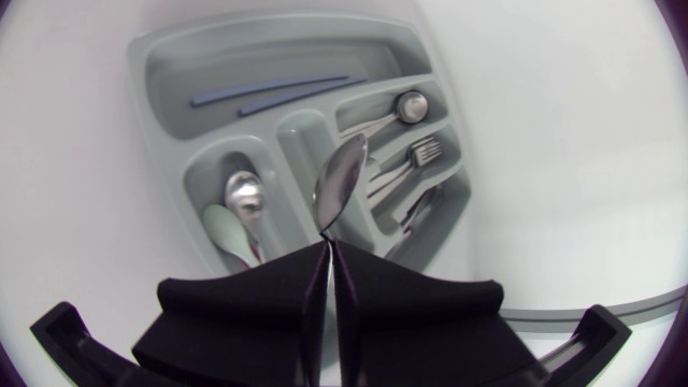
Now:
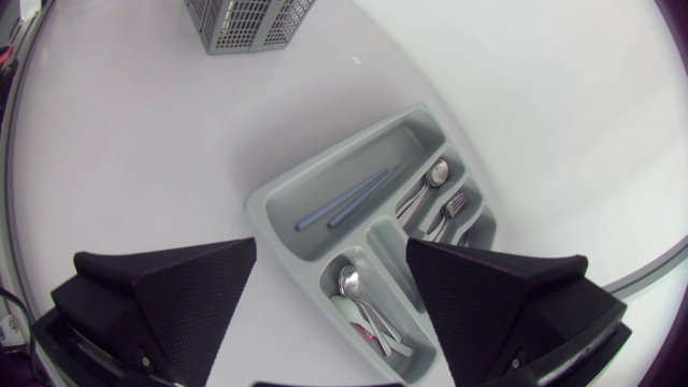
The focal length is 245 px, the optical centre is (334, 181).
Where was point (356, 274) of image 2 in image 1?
[254, 188]
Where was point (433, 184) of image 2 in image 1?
[405, 118]
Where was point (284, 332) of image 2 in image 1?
[135, 245]
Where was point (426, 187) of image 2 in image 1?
[394, 116]
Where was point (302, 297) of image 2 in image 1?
[170, 200]
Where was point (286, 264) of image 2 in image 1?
[143, 136]
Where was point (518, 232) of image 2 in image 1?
[488, 218]
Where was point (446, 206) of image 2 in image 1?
[415, 150]
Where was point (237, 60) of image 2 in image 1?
out of view
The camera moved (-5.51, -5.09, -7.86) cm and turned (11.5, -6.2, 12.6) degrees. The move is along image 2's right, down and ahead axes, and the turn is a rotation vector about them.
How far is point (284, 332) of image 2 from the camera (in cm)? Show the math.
Same point in image 1: (135, 245)
Lens distortion: too large to triangulate
Depth ≈ 19.4 cm
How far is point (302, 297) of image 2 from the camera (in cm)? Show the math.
Same point in image 1: (170, 200)
Lens distortion: too large to triangulate
Depth ≈ 21.9 cm
